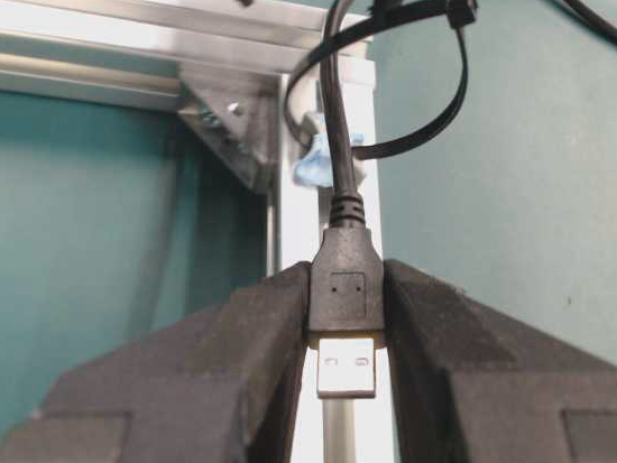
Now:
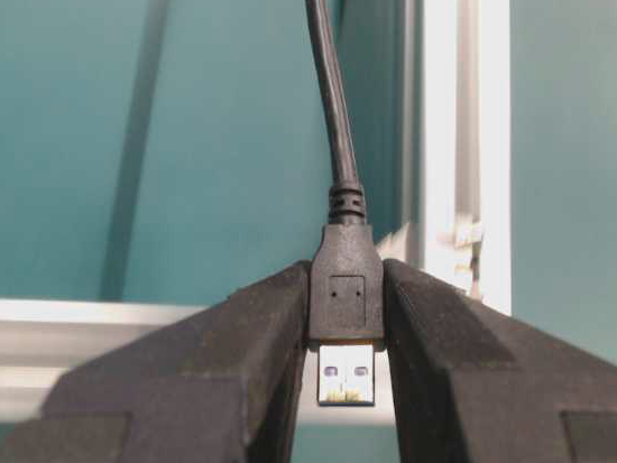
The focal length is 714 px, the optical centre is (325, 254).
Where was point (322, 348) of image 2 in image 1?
moved
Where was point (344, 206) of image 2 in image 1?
moved
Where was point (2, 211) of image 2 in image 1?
out of view
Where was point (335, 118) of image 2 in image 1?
moved
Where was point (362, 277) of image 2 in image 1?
moved
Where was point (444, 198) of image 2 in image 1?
out of view
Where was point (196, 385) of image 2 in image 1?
on the gripper
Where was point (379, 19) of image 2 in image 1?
out of view
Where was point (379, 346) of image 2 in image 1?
moved
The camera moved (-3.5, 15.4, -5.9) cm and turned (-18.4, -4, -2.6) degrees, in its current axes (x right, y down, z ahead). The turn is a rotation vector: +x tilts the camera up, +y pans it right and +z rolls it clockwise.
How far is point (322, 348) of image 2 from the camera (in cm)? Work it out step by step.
In image 1: it moved, so can't triangulate
Depth: about 13.1 cm
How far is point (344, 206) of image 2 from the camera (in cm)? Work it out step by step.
In image 1: it moved, so can't triangulate
Depth: about 13.9 cm
